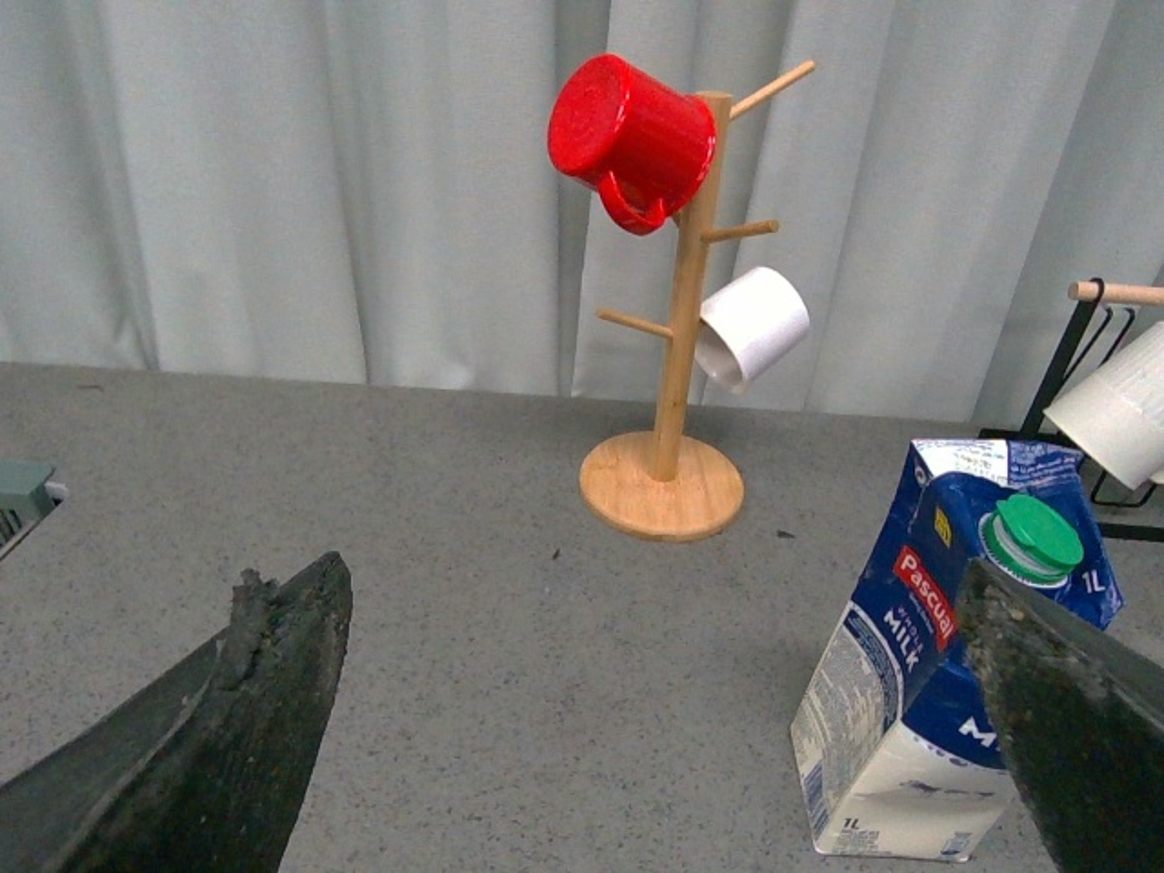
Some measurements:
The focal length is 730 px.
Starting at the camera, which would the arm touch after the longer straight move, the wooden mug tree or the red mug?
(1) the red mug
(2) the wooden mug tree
2
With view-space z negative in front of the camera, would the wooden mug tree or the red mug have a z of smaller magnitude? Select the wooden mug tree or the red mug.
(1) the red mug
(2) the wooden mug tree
1
